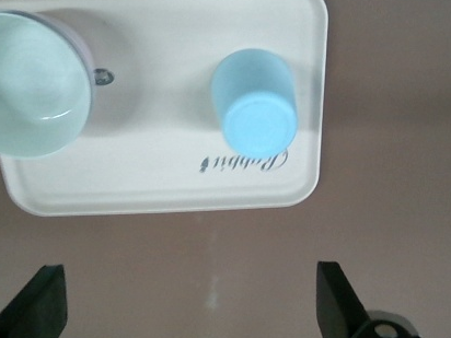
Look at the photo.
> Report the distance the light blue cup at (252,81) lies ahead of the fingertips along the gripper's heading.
around 0.16m
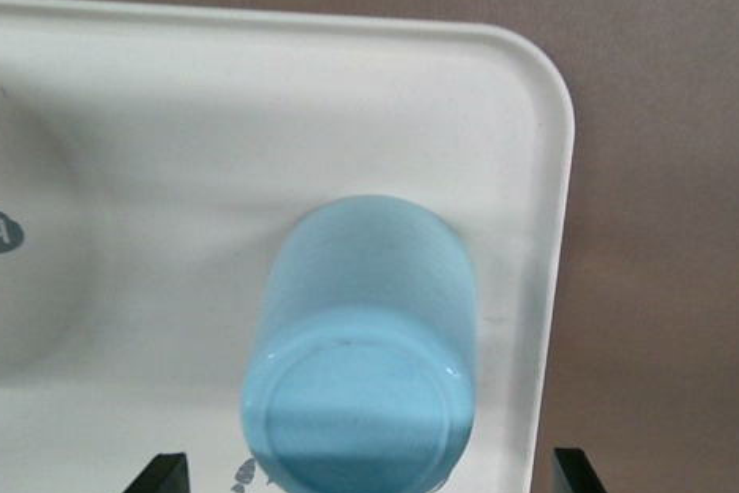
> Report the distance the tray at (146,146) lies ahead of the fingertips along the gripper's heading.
around 0.05m
